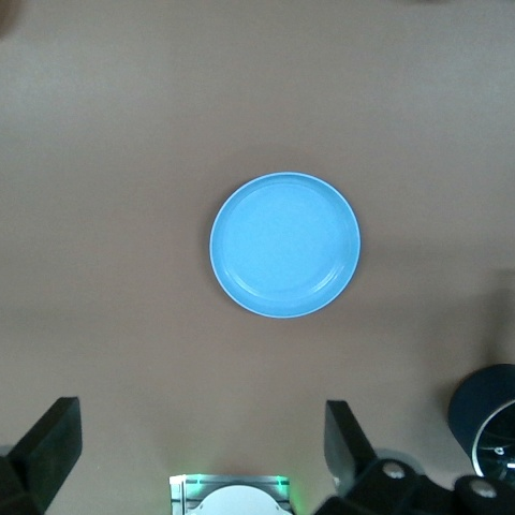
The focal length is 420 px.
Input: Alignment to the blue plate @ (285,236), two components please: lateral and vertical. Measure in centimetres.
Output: right 8.5, up 4.3
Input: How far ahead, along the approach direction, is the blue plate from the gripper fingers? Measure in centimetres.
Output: 41.0
